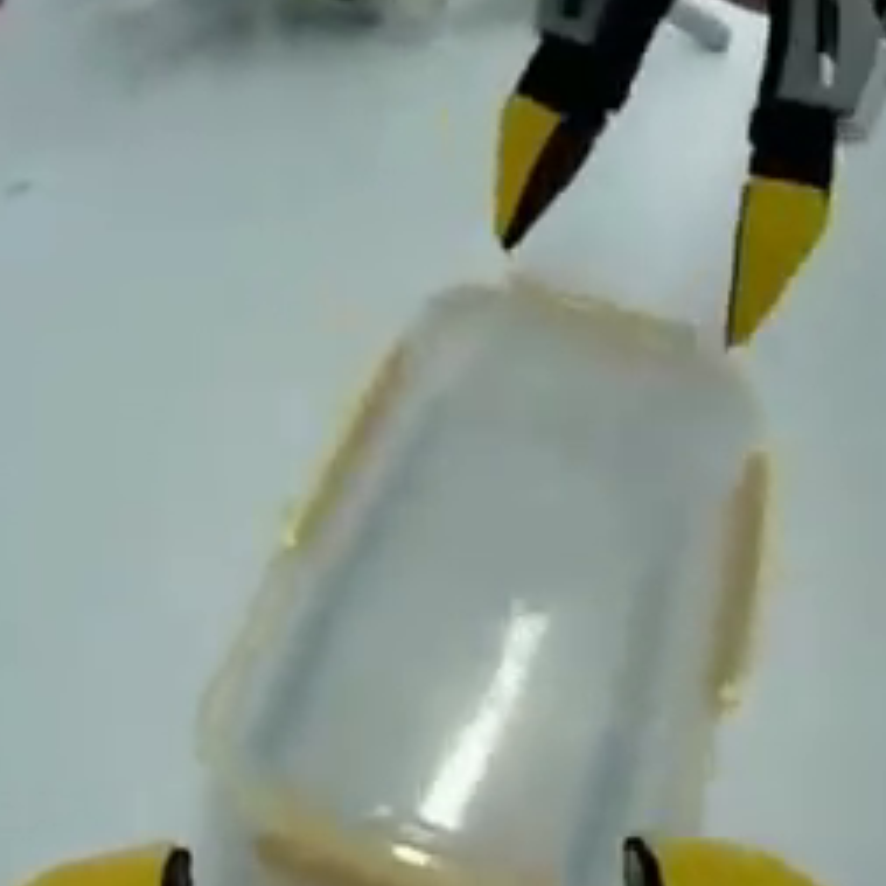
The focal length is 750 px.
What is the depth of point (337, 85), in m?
0.466
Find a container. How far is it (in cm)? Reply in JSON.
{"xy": [488, 656], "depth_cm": 23.3}
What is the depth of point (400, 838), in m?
0.197
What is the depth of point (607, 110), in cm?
19.7
